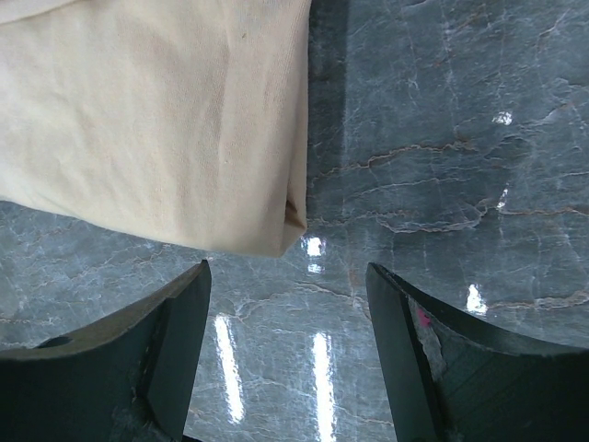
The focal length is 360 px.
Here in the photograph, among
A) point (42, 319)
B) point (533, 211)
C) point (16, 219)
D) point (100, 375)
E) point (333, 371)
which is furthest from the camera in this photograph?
point (42, 319)

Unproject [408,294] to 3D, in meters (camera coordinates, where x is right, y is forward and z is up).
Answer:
(0.034, 0.105, -0.021)

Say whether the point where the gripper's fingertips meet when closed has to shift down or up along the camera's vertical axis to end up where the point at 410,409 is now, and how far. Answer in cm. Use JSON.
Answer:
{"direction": "down", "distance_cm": 3.0}

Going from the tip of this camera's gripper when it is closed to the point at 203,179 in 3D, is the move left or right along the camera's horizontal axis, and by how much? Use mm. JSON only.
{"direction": "left", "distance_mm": 34}

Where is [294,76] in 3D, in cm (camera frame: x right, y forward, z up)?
(0.0, 12.3, 5.0)

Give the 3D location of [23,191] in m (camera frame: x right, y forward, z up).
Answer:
(-0.147, 0.193, 0.016)

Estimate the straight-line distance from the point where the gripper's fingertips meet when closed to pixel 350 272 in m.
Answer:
0.033

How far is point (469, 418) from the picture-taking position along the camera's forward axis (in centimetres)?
6.6

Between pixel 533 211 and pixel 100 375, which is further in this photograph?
pixel 533 211

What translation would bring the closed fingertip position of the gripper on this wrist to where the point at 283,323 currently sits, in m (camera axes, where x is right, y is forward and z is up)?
(-0.003, 0.041, -0.033)

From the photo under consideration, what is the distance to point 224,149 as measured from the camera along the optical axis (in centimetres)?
13.8

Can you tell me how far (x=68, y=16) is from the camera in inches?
6.09

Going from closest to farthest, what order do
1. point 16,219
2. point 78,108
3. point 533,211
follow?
point 533,211
point 78,108
point 16,219

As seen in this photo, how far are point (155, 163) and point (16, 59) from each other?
101 millimetres

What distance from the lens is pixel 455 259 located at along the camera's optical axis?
0.476 ft

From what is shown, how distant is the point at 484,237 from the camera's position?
13.8cm

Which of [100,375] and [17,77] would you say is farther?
[17,77]

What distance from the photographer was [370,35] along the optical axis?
0.129 m

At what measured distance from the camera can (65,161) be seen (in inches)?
6.91

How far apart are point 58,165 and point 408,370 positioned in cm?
18.3

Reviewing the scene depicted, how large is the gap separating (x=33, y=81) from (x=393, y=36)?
0.170 m

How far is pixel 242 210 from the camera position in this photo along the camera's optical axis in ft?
0.466

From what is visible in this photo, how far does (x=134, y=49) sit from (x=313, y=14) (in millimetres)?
72

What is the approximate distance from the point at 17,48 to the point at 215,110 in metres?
0.121

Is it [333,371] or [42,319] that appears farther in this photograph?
[42,319]

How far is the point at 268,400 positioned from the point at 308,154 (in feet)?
0.496

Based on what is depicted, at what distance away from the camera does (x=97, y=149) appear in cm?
16.5
